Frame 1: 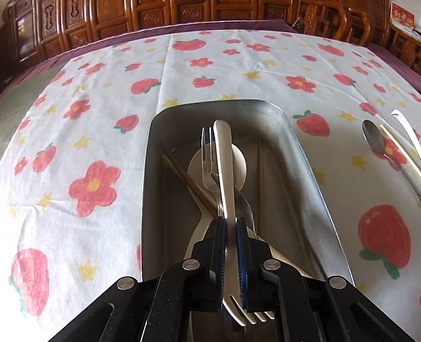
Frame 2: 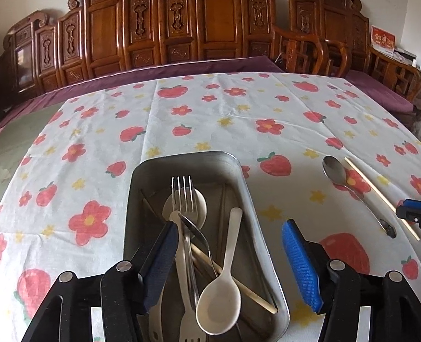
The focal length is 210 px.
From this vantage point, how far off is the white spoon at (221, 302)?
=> 5.6 inches or so.
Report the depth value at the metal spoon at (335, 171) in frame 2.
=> Around 10.8 inches.
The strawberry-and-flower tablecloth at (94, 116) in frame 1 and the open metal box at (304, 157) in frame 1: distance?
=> Close to 11.5 inches.
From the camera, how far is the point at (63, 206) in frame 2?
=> Roughly 10.3 inches.
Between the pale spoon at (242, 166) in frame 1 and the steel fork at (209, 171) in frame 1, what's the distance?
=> Best guess: 1.1 inches.
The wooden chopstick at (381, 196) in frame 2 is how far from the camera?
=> Roughly 9.6 inches.
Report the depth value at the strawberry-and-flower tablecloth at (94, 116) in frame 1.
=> It's roughly 11.1 inches from the lens.
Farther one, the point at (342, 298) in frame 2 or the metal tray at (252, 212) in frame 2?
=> The metal tray at (252, 212) in frame 2 is the farther one.
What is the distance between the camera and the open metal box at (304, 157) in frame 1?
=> About 5.9 inches.
